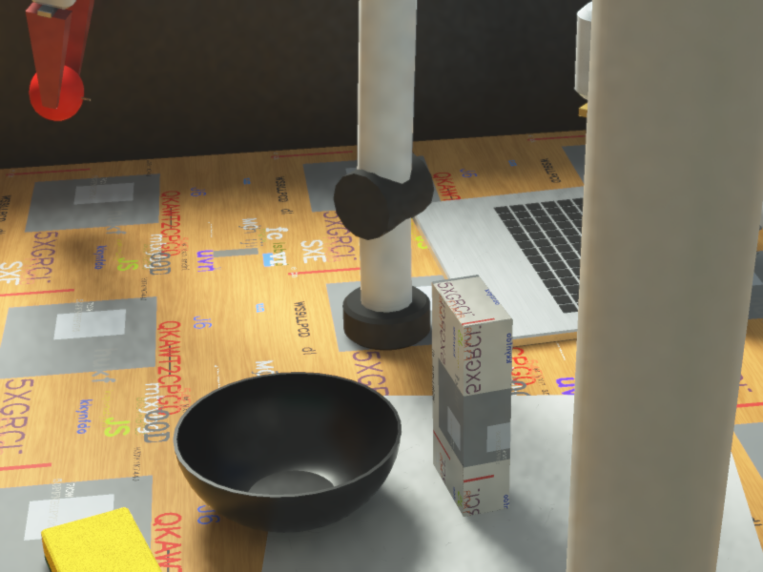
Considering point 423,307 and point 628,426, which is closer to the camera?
point 628,426

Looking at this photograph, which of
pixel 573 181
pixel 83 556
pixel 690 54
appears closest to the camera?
pixel 690 54

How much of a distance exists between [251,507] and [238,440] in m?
0.147

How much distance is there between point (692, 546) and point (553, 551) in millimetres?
428

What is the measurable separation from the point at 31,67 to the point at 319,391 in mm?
756

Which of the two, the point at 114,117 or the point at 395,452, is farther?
the point at 114,117

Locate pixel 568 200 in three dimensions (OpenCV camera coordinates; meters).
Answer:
(0.218, -0.100, 1.751)

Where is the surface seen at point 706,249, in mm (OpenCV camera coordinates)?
(142, -16, 657)

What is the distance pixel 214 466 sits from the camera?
126.5 cm

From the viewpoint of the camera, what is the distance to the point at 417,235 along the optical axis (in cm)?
170.6

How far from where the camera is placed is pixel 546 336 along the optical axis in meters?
1.476

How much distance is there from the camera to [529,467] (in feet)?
4.236

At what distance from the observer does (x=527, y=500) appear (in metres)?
1.249

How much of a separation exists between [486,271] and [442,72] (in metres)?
0.414

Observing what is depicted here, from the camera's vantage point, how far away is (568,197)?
176.1 centimetres

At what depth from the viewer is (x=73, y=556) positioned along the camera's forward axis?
3.773 feet

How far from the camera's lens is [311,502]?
1.150 metres
